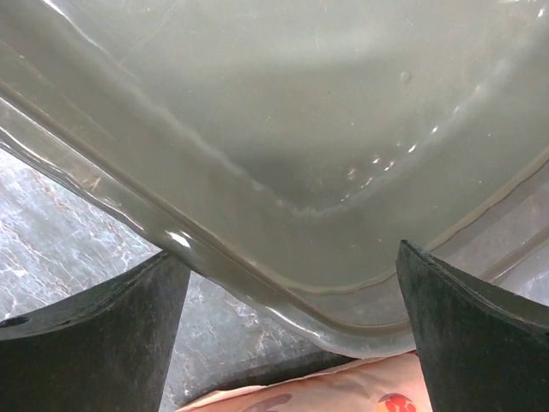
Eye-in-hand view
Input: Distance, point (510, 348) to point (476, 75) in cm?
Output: My estimate is 18.7 centimetres.
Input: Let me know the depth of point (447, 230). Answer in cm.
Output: Somewhere near 20.3 centimetres.
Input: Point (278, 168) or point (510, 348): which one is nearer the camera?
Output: Going with point (510, 348).
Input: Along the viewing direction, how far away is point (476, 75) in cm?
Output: 20.6 centimetres, roughly.
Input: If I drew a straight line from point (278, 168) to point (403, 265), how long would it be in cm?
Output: 9.7 centimetres or so.
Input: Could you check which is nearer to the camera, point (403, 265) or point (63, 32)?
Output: Should be point (403, 265).
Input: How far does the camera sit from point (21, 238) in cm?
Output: Estimated at 21.0 centimetres.
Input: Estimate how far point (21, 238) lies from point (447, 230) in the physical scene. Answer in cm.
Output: About 23.6 centimetres apart.
